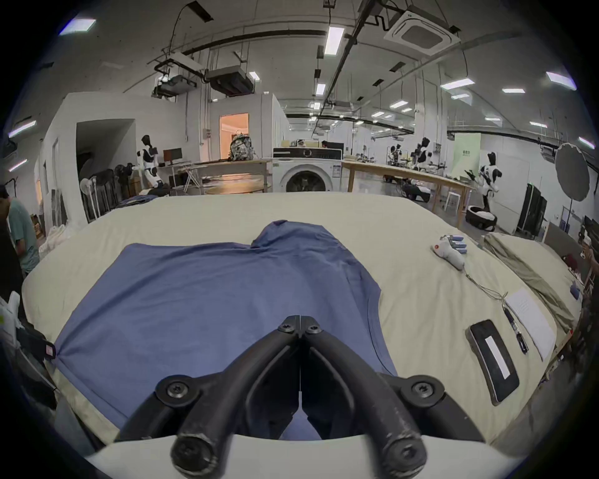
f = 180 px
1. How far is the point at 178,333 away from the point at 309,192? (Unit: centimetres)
93.4
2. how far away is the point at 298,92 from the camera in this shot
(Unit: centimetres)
645.9
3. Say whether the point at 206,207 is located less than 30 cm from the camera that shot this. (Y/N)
N
